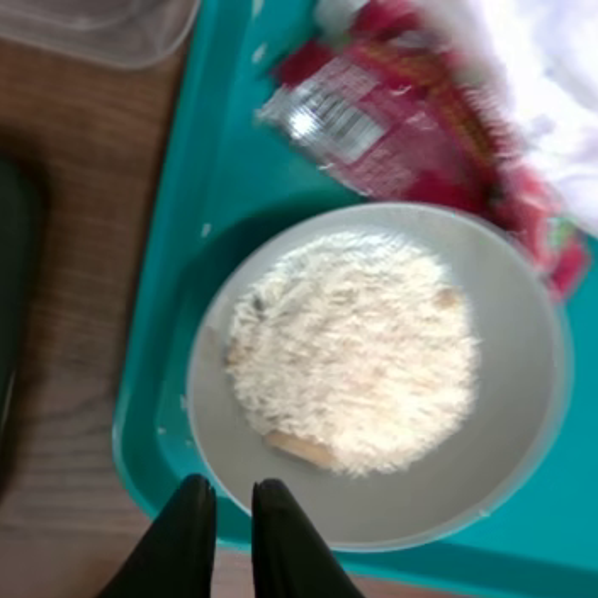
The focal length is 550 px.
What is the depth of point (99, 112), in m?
0.195
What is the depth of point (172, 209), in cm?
19.0
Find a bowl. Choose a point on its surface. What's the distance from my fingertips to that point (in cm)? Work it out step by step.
Where the fingertips would meet: pixel (230, 502), depth: about 9.5 cm
Bowl: pixel (379, 512), depth: about 20.7 cm
Forward = object depth - fingertip depth = 20.7 - 9.5 = 11.2 cm
Right of the fingertips: about 5.5 cm
Down from the fingertips: about 4.3 cm
Distance = sqrt(forward^2 + right^2 + down^2) = sqrt(11.2^2 + 5.5^2 + 4.3^2) = 13.2 cm
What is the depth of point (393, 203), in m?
0.187
